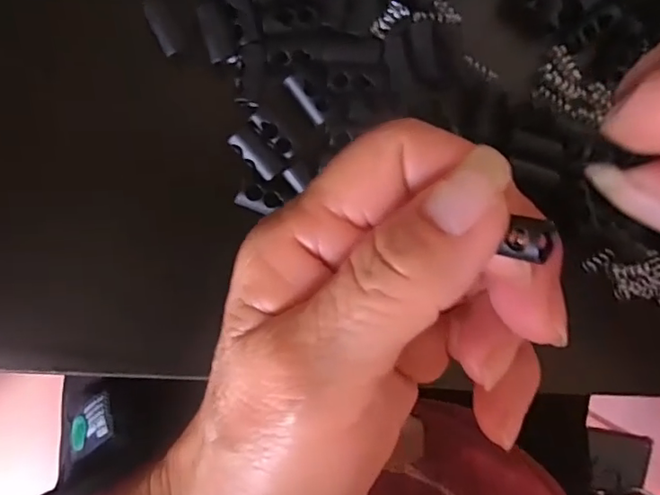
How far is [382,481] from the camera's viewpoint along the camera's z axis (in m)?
0.284

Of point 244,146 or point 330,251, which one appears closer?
point 330,251

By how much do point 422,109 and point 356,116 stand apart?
0.86 inches

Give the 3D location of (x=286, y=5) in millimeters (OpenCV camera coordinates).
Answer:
(-14, -76, 166)

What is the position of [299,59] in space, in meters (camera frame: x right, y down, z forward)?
(-0.010, -0.059, 0.169)

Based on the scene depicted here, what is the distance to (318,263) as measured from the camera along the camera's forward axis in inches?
4.99

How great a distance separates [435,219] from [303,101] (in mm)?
75

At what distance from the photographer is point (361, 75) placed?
6.80 inches

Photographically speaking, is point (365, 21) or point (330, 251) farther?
point (365, 21)

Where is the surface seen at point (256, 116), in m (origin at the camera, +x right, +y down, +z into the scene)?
(-0.024, -0.041, 0.168)

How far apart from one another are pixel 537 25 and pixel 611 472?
0.702m

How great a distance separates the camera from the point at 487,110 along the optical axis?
7.26 inches

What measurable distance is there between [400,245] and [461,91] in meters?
0.089

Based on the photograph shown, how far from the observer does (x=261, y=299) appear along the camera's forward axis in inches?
4.98

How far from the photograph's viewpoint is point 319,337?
114mm

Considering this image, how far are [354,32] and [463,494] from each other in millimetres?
240

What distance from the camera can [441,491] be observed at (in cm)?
29.3

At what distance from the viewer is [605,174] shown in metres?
0.132

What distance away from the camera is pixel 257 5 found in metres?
0.165
